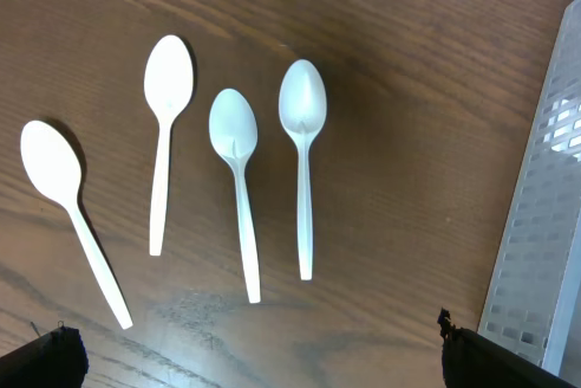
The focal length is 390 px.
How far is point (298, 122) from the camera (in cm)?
29.8
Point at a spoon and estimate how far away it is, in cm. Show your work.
Position in the image: (301, 89)
Edge pixels: (302, 59), (302, 279)
Apparent size = 279 - 59 = 220 px
Physical size ≈ 17.1 cm
Distance from the camera = focal length · physical size / apparent size = 390 · 17.1 / 220 = 30.3 cm
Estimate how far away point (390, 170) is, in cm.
30.5
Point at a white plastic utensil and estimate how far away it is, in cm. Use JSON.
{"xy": [168, 81], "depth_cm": 29.8}
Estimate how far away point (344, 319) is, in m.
0.292
